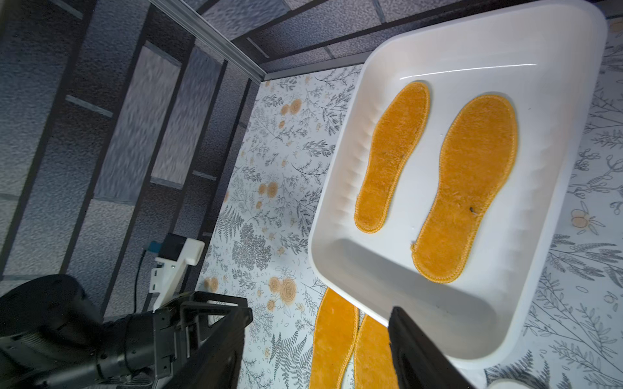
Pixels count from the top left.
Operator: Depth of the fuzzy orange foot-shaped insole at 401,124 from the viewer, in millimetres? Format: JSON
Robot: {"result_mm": 351}
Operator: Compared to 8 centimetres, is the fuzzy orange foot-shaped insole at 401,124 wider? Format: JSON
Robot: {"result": false}
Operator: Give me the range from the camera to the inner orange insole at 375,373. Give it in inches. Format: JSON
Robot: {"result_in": 11.8}
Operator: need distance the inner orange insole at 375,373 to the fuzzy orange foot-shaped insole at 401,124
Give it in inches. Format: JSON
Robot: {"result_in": 13.5}
